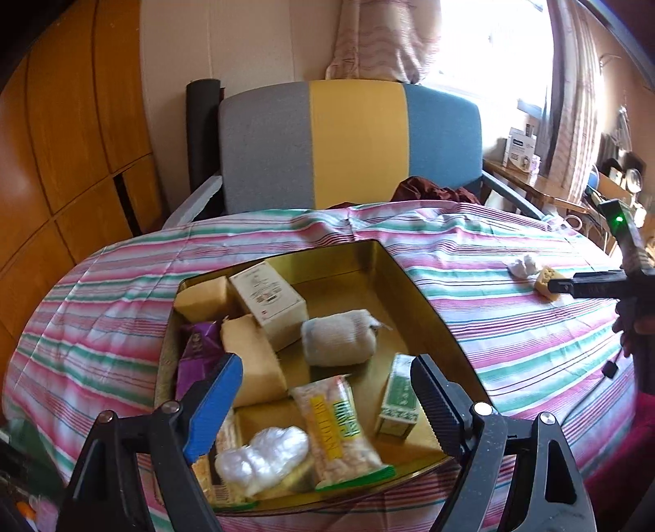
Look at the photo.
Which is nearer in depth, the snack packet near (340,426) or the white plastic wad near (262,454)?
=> The white plastic wad
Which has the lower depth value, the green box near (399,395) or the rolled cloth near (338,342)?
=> The green box
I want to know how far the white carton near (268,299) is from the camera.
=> About 10.1 inches
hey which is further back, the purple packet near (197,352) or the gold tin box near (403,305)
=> The gold tin box
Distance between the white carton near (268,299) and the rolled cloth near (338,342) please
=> About 3.4 inches
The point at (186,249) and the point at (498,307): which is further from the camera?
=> The point at (186,249)
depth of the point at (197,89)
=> About 28.9 inches
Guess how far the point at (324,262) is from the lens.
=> About 13.3 inches
